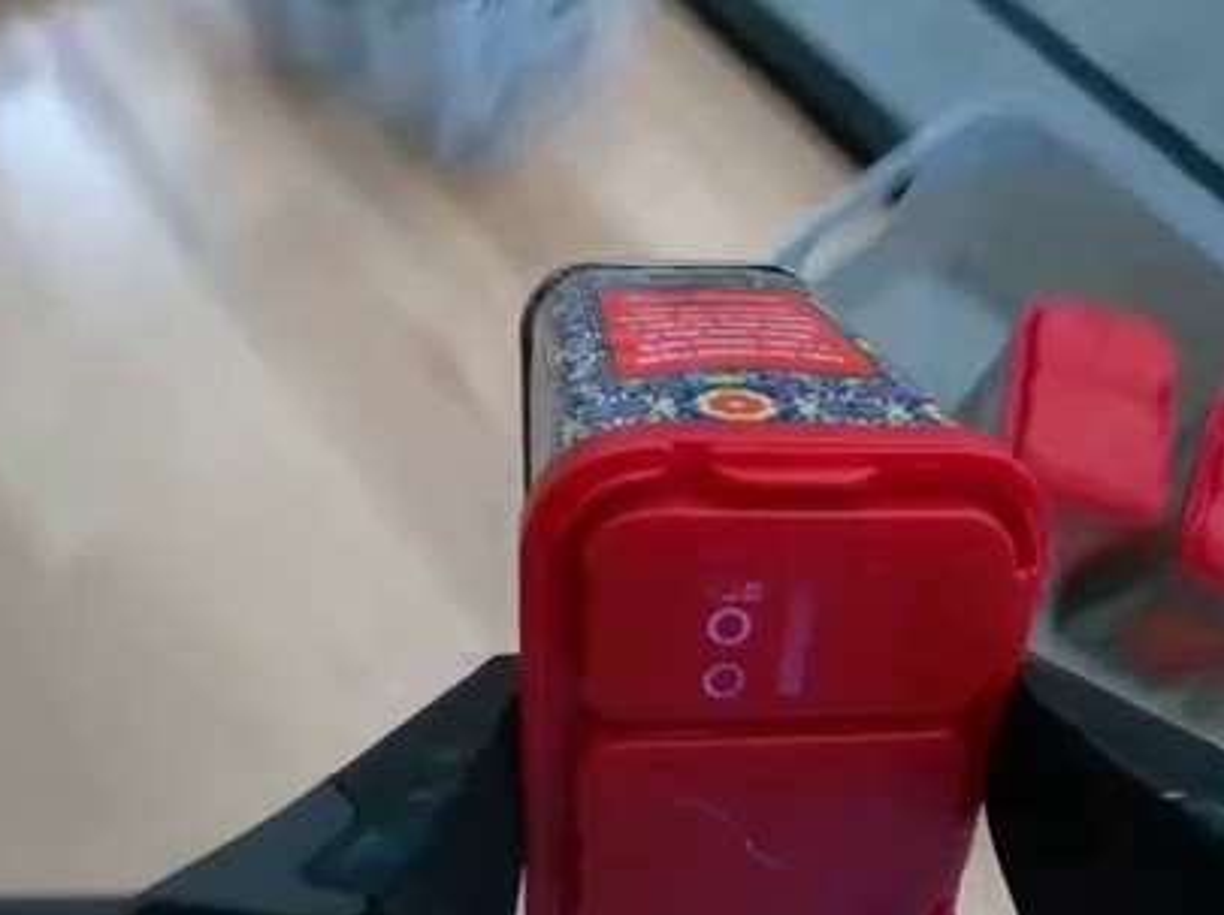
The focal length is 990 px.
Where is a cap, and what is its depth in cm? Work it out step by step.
Location: (560, 680)
Edges: (524, 711), (995, 711)
Apparent size = 995 − 524 = 471 px
Actual size ≈ 4.4 cm
Distance from the camera = focal length × actual size ÷ apparent size = 990 × 4.4 ÷ 471 = 9.2 cm
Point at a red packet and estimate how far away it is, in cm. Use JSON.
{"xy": [763, 711], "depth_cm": 8.9}
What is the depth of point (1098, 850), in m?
0.078
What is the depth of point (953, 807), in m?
0.096
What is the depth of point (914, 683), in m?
0.090
